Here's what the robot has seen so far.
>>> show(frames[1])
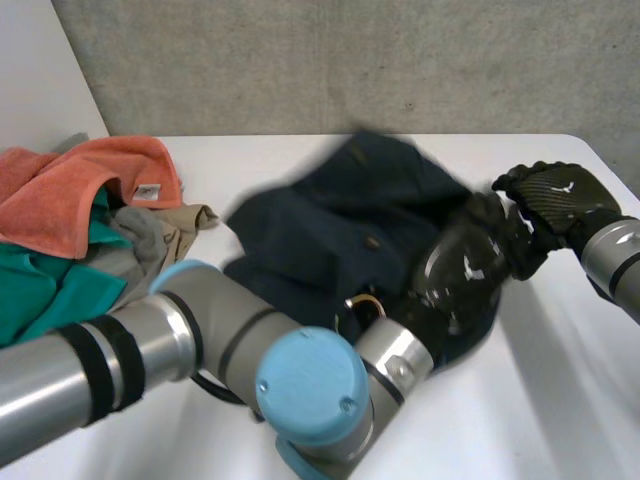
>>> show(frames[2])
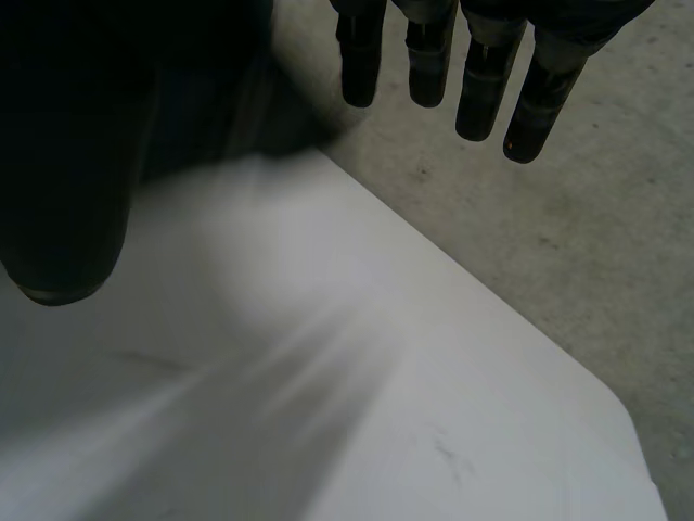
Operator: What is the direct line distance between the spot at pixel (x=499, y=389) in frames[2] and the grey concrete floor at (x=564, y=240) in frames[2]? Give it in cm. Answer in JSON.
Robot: {"result_cm": 28.1}
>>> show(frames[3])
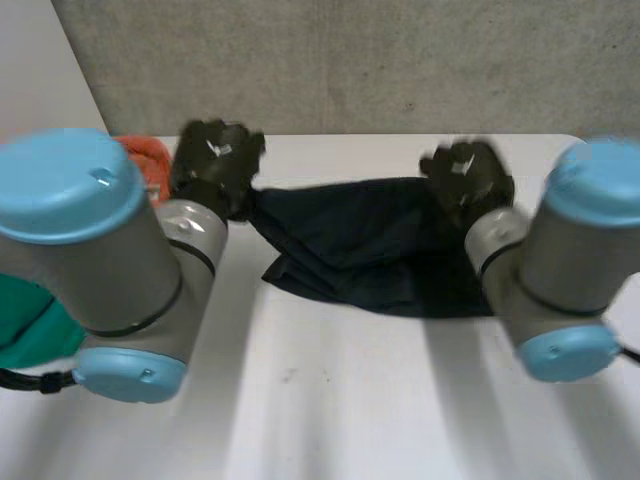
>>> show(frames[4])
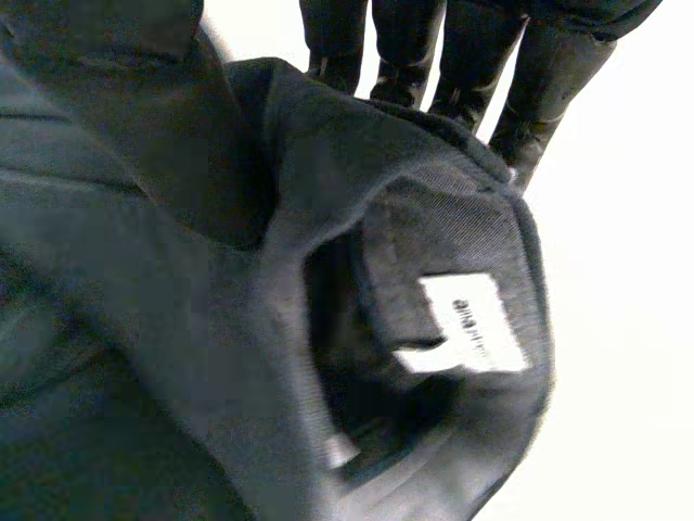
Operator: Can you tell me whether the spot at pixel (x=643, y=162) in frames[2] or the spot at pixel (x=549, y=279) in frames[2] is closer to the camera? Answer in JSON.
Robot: {"result": "spot at pixel (x=643, y=162) in frames[2]"}
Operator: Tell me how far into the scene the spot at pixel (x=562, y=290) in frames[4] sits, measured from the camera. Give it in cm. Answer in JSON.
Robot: {"result_cm": 57.3}
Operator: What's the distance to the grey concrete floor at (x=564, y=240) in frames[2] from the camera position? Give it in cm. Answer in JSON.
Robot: {"result_cm": 60.1}
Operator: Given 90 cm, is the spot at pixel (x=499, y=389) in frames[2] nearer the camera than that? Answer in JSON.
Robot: {"result": true}
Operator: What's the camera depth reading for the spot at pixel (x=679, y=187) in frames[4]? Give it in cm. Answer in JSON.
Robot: {"result_cm": 52.0}
